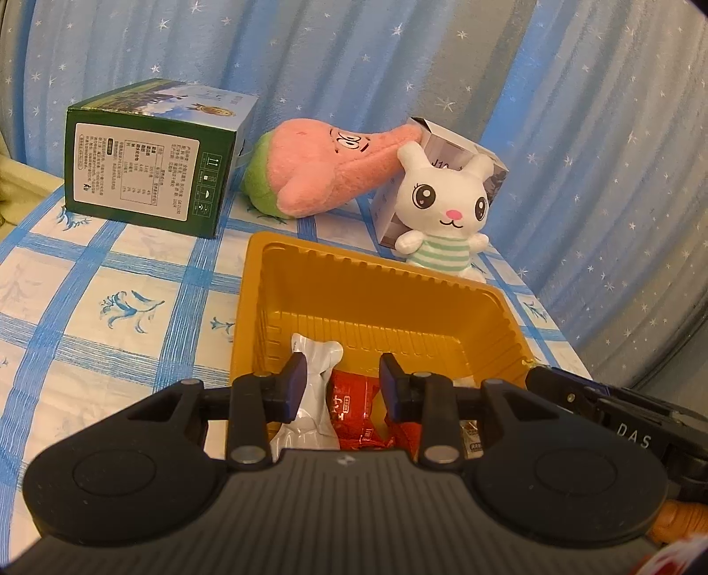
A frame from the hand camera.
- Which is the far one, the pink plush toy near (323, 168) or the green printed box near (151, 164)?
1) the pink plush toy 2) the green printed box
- 1) the pink plush toy
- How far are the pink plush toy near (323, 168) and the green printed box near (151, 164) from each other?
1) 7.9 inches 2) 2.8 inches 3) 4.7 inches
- 1) 7.9 inches
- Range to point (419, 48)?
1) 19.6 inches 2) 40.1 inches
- 1) 19.6 inches
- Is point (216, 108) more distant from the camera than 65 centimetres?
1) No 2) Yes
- 1) No
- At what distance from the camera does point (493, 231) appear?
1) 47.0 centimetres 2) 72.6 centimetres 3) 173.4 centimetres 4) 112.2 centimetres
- 2) 72.6 centimetres
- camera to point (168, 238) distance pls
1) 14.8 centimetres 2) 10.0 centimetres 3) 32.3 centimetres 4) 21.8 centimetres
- 3) 32.3 centimetres
